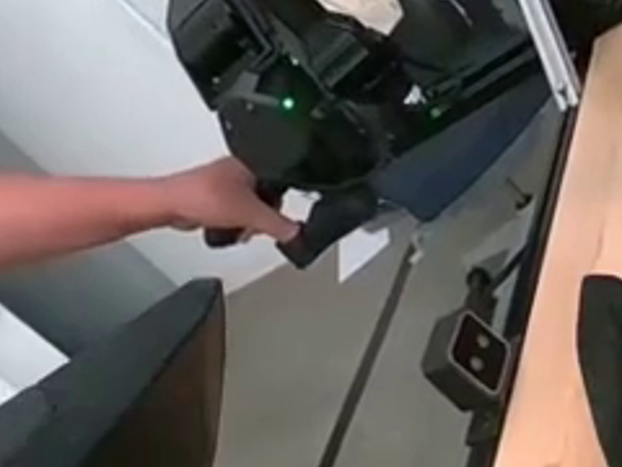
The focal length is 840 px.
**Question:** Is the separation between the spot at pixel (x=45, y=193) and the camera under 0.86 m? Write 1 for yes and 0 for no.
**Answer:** 1

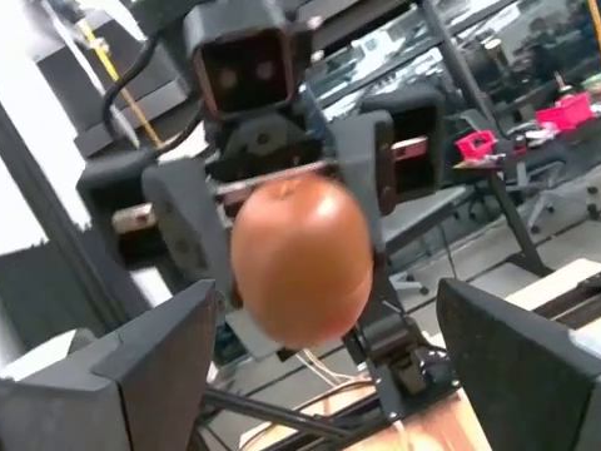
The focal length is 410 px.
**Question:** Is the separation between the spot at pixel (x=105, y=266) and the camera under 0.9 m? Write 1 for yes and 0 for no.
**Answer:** 1

